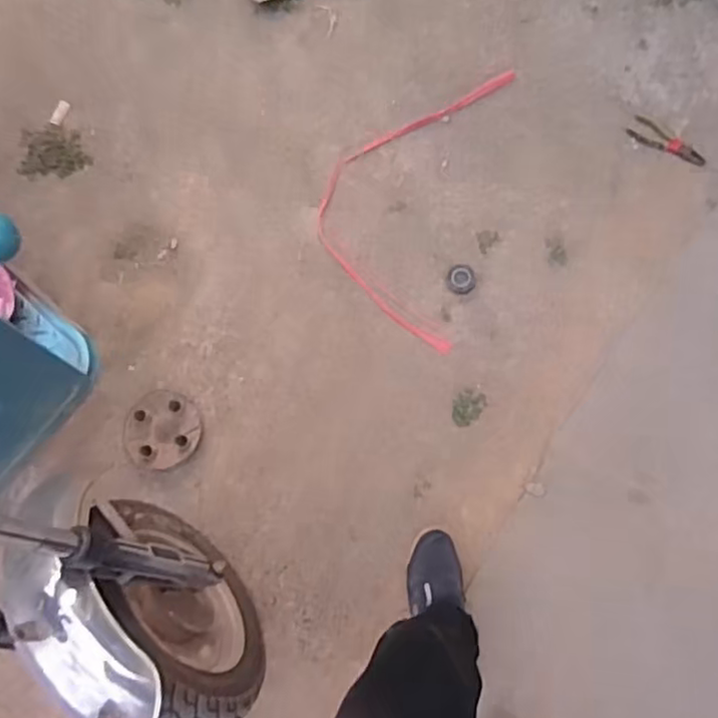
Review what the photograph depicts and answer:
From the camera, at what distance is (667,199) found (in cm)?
127.7

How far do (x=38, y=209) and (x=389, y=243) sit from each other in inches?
29.50

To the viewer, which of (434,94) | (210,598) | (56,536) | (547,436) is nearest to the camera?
(56,536)

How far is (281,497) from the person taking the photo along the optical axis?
128.7 centimetres

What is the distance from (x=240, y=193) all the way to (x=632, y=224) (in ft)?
2.666

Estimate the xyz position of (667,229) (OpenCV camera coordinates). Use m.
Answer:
(0.623, -0.258, 1.262)

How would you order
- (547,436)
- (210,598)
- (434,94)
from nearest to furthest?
(210,598) < (547,436) < (434,94)

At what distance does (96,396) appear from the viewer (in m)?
1.339

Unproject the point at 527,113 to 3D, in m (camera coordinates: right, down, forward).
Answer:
(0.358, -0.508, 1.342)

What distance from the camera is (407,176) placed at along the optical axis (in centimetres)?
137.2

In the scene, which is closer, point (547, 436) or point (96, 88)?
point (547, 436)

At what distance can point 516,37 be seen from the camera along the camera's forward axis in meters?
1.371

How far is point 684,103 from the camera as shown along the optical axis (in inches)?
52.70

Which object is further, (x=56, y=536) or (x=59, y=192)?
(x=59, y=192)

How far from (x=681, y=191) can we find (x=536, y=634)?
91.0cm

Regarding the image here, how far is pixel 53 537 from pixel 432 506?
0.659 m

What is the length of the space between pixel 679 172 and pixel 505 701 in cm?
107.2

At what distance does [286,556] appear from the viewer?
1.258 meters

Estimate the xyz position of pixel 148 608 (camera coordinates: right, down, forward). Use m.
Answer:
(-0.310, 0.378, 1.017)

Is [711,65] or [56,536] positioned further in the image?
[711,65]

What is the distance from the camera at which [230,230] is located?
141.5 centimetres

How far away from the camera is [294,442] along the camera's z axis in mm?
1306

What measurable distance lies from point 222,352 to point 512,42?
0.892 m
